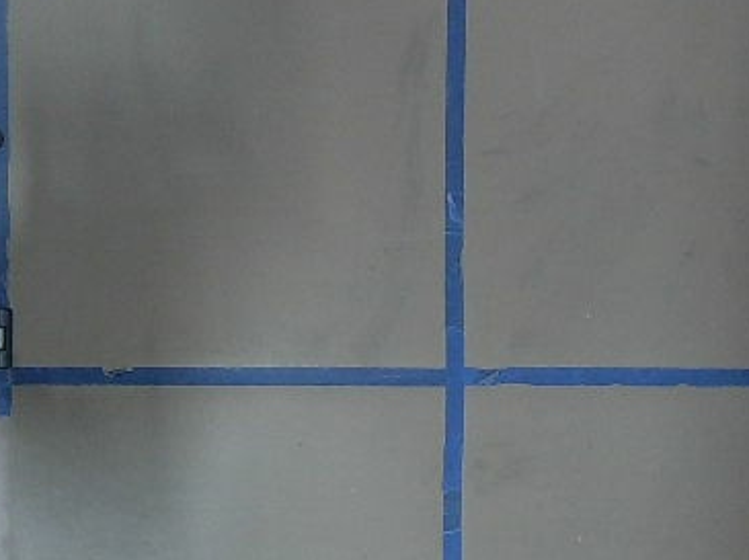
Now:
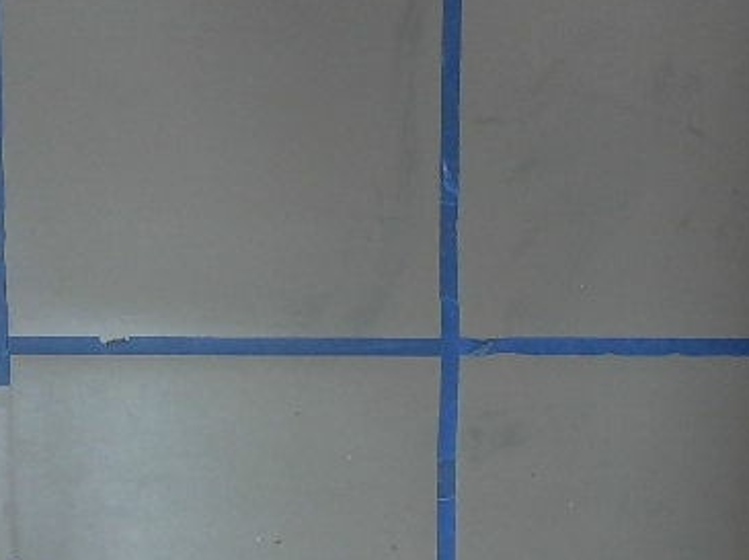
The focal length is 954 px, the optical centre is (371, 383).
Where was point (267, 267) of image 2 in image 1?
[271, 298]
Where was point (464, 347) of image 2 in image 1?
[469, 377]
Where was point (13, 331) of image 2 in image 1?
[16, 361]
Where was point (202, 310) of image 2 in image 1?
[205, 341]
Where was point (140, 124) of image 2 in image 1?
[146, 155]
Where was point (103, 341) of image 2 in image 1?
[106, 372]
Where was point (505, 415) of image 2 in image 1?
[511, 447]
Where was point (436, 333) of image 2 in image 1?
[440, 363]
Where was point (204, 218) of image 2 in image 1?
[208, 249]
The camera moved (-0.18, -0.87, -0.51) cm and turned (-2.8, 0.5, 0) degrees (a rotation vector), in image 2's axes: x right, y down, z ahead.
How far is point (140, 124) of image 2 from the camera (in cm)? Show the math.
Match in image 1: (146, 155)
Lens distortion: small
Without the rotation = (146, 155) rotated by (2.8, -0.5, 0) degrees = (134, 105)
Disparity in y = 105 - 124 = -19 px
Pixels from centre = 105 - 383 = -278 px
Depth = (focal length · move down - pixels from centre · move ahead) / disparity = (954 · (-0.87) - (-278) · (-0.51)) / (-19) = (-829.98 - 141.78) / (-19) = -971.76 / (-19) = 51.1 cm
